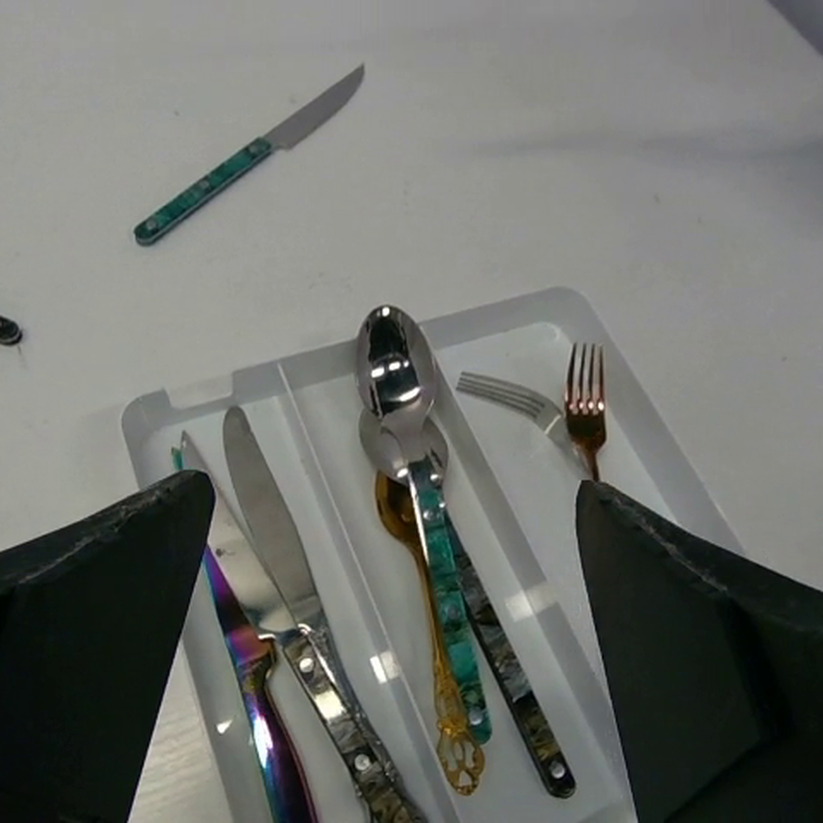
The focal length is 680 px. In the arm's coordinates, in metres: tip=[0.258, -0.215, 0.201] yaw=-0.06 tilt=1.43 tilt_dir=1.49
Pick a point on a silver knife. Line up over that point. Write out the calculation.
Silver knife: pixel (276, 621)
Spot straight below the gripper: (323, 657)
Offset right in the picture ≈ -0.022 m
Offset up in the picture ≈ 0.016 m
Picture right, in the arm's axes = (cos(yaw), sin(yaw)) = (cos(-0.06), sin(-0.06)) = (0.998, -0.060)
Picture up, in the arm's axes = (-sin(yaw), cos(yaw)) = (0.060, 0.998)
Move = offset right * picture right + offset up * picture up = -0.022 * (0.998, -0.060) + 0.016 * (0.060, 0.998) = (-0.021, 0.017) m
Target = tip + move = (0.258, -0.215) + (-0.021, 0.017) = (0.237, -0.198) m
Distance to move = sqrt((-0.021)^2 + 0.017^2) = 0.027 m
Lined up to begin with (within 0.02 m)? 0.027 >= 0.02, so no
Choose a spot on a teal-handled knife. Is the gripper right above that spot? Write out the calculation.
Teal-handled knife: pixel (331, 102)
Spot straight below the gripper: (323, 657)
Offset right in the picture ≈ -0.027 m
Offset up in the picture ≈ 0.385 m
Picture right, in the arm's axes = (cos(yaw), sin(yaw)) = (cos(-0.06), sin(-0.06)) = (0.998, -0.060)
Picture up, in the arm's axes = (-sin(yaw), cos(yaw)) = (0.060, 0.998)
Move = offset right * picture right + offset up * picture up = -0.027 * (0.998, -0.060) + 0.385 * (0.060, 0.998) = (-0.004, 0.386) m
Target = tip + move = (0.258, -0.215) + (-0.004, 0.386) = (0.254, 0.171) m
Distance to move = sqrt((-0.004)^2 + 0.386^2) = 0.386 m
Lined up (within 0.02 m)? 0.386 >= 0.02, so no
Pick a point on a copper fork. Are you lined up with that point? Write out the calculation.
Copper fork: pixel (585, 424)
Spot straight below the gripper: (323, 657)
Offset right in the picture ≈ 0.131 m
Offset up in the picture ≈ 0.126 m
Picture right, in the arm's axes = (cos(yaw), sin(yaw)) = (cos(-0.06), sin(-0.06)) = (0.998, -0.060)
Picture up, in the arm's axes = (-sin(yaw), cos(yaw)) = (0.060, 0.998)
Move = offset right * picture right + offset up * picture up = 0.131 * (0.998, -0.060) + 0.126 * (0.060, 0.998) = (0.138, 0.118) m
Target = tip + move = (0.258, -0.215) + (0.138, 0.118) = (0.396, -0.097) m
Distance to move = sqrt(0.138^2 + 0.118^2) = 0.182 m
Lined up (within 0.02 m)? 0.182 >= 0.02, so no
